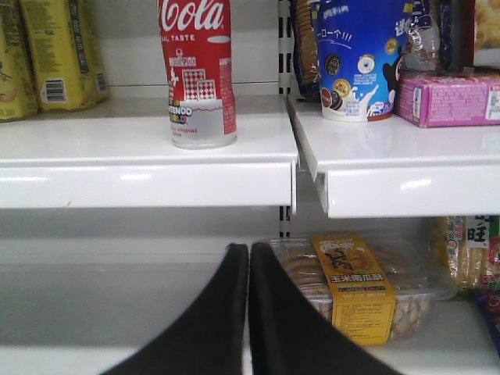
<question>Is the coke situated to the left of the gripper?</question>
<answer>yes</answer>
<question>answer left or right: which way must the blue cup move to be horizontally centred in the image?</question>
<answer>left</answer>
<question>Toward the blue cup: must the pink box at <445, 98> shift left or right in the frame?</question>
<answer>left</answer>
